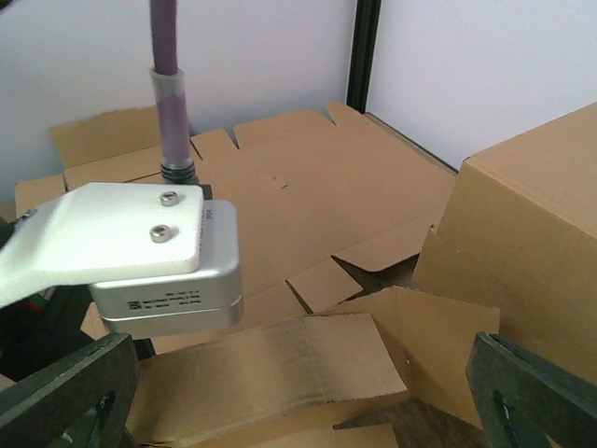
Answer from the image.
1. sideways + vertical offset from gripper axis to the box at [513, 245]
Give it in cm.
Right 12.1 centimetres, down 2.7 centimetres
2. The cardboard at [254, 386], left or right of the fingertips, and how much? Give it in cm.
Left 2.1 centimetres
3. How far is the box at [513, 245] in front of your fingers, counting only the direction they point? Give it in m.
About 0.112 metres
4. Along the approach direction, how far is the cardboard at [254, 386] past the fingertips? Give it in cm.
About 4.5 centimetres
